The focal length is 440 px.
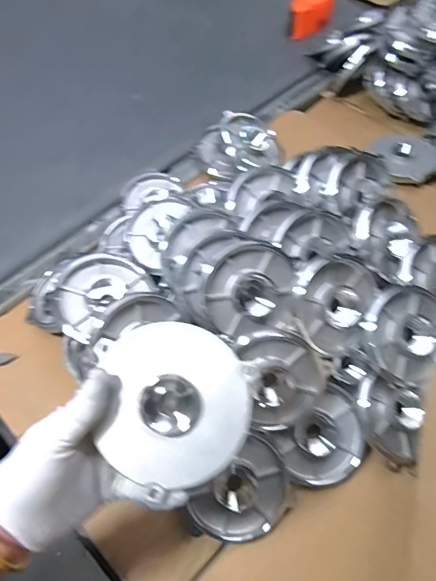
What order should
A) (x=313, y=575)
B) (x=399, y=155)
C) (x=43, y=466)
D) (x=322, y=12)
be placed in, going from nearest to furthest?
1. (x=43, y=466)
2. (x=313, y=575)
3. (x=399, y=155)
4. (x=322, y=12)

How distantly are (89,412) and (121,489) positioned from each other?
7.3 centimetres

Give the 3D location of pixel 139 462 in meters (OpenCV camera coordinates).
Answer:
(-0.054, 0.119, 0.303)

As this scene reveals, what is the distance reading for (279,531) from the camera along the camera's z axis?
17.97 inches

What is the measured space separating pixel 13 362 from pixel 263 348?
33.5 cm

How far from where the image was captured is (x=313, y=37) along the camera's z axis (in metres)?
0.999

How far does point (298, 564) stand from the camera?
43.6 centimetres

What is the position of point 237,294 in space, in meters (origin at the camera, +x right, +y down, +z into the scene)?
(0.020, 0.004, 0.465)

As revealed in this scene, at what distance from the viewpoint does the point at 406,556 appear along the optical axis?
360mm

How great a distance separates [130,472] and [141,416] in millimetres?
38

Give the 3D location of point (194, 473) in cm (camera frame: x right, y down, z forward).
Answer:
(-1.6, 12.6, 30.1)

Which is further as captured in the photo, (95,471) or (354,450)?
(354,450)

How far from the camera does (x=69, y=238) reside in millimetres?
674

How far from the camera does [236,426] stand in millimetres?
307

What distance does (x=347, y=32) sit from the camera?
0.820m

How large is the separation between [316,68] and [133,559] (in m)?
0.914

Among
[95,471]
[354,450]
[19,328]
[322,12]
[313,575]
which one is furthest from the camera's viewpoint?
[322,12]

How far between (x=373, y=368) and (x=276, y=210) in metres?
0.214

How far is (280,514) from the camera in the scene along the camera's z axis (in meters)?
0.464

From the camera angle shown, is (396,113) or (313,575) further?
(396,113)

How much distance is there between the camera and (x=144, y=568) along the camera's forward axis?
1.469 feet

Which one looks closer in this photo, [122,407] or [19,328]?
[122,407]

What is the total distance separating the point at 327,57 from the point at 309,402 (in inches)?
28.60
